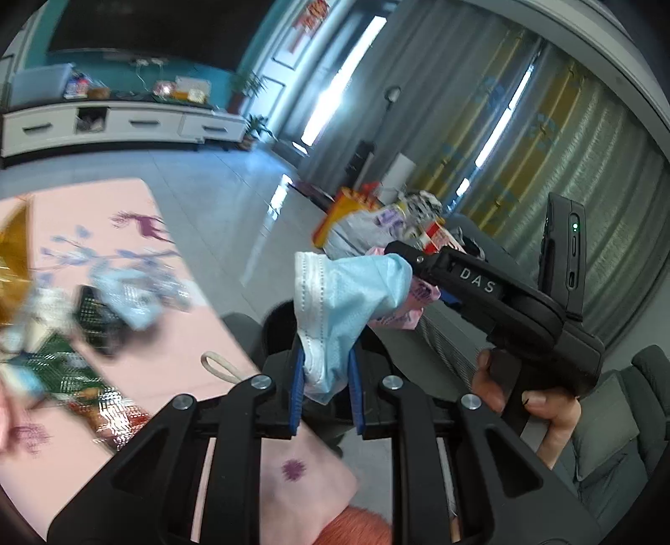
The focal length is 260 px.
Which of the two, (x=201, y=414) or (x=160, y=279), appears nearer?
(x=201, y=414)

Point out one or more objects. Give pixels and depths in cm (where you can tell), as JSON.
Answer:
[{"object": "light blue face mask", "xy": [343, 301], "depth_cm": 10.3}, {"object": "pink wrapper", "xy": [415, 310], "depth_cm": 20.5}, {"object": "bin", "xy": [281, 335]}, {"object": "pink table", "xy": [188, 339], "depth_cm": 27.7}]

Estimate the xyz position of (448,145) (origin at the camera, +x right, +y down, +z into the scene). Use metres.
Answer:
(0.945, -0.951, 1.634)

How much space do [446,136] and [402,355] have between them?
167.0 centimetres

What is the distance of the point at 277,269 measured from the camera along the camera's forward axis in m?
1.174

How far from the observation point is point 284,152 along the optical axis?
104.20 inches

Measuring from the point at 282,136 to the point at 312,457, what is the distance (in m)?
3.046

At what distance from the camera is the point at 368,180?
2.039 m

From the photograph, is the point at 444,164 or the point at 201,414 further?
the point at 444,164

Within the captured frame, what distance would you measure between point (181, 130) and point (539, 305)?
2158 millimetres

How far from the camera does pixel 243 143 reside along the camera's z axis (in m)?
2.193

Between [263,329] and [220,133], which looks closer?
[263,329]

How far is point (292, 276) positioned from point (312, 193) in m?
1.119

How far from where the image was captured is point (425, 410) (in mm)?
61

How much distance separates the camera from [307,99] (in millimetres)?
2460

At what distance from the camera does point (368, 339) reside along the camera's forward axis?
45.3 cm

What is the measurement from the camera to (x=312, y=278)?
0.101 m

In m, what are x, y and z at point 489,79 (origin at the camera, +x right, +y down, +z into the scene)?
(1.273, -1.470, 1.264)
